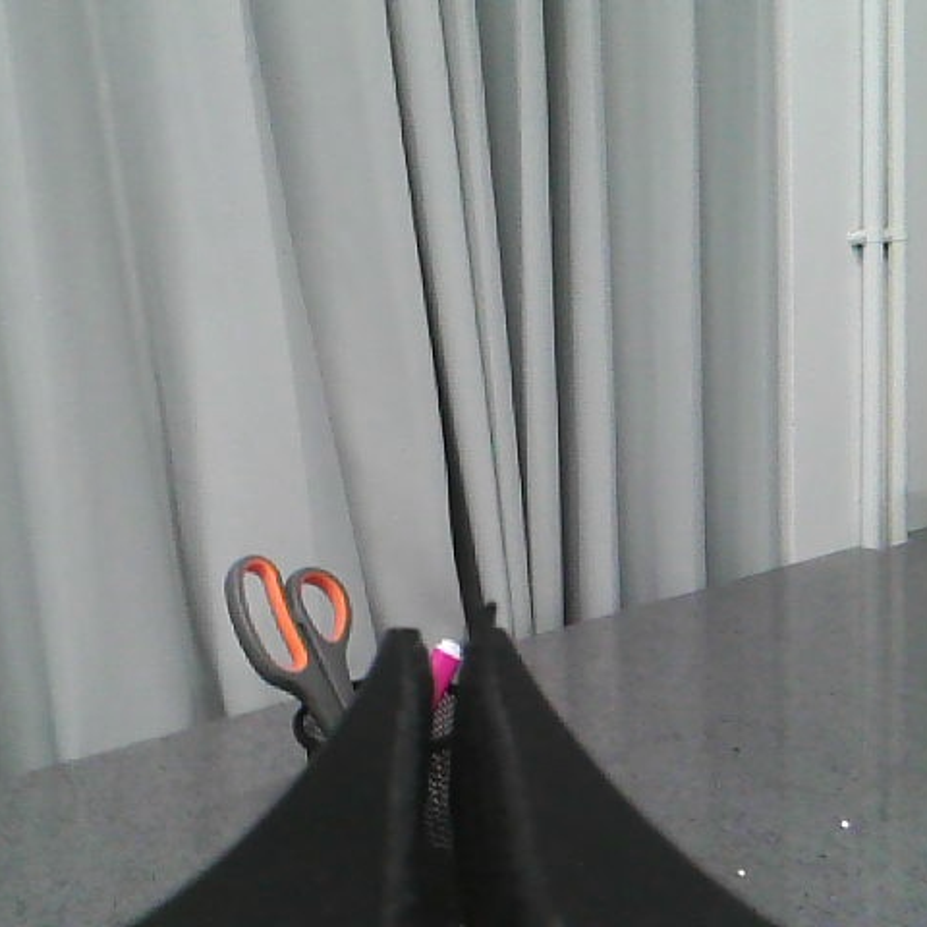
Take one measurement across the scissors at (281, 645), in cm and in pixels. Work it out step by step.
True size ≈ 5.1 cm
Opposite edges: (243, 647), (346, 644)
Apparent size = sqrt((346 - 243)^2 + (647 - 644)^2) = 103 px
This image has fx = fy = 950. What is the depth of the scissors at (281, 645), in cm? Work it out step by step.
Depth = focal length * true size / apparent size = 950 * 5.1 / 103 = 47.0 cm
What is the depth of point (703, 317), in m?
0.930
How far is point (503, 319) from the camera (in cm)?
79.9
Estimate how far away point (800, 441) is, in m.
1.003
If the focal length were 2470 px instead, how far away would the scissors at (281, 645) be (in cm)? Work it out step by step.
Depth = focal length * true size / apparent size = 2470 * 5.1 / 103 = 122.3 cm
